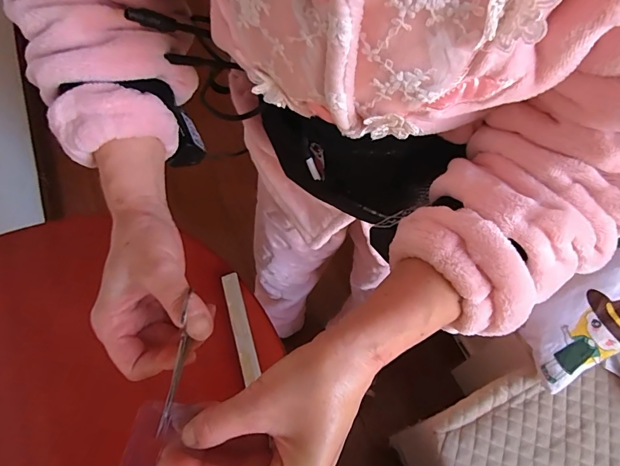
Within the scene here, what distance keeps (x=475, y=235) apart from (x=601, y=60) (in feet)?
0.33

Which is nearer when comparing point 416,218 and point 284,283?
point 416,218

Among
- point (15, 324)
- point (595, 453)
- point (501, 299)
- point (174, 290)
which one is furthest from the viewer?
point (595, 453)

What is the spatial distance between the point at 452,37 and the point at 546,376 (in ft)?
2.22

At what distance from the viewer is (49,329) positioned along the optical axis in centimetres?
48.1

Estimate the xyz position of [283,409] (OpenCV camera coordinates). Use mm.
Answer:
(-13, 89, 205)

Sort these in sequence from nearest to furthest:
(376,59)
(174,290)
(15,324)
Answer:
1. (376,59)
2. (174,290)
3. (15,324)

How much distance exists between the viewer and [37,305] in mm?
491

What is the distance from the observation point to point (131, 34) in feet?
0.98

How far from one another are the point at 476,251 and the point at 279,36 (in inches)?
5.92

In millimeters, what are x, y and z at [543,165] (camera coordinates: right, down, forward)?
(137, -39, 231)

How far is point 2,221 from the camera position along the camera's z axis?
50.07 inches

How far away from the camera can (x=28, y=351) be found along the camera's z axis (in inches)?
18.31

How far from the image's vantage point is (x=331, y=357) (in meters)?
0.21

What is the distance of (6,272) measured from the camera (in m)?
0.50

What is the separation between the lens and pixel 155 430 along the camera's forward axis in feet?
0.76

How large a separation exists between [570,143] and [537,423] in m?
0.60

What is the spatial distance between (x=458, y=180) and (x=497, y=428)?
22.10 inches

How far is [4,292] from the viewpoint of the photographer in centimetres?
49.1

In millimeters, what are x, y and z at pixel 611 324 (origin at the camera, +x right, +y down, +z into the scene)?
(481, 145, 619)

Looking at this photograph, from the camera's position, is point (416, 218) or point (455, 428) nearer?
point (416, 218)

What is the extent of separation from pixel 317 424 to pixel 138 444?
0.336 feet

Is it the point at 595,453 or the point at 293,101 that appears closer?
the point at 293,101
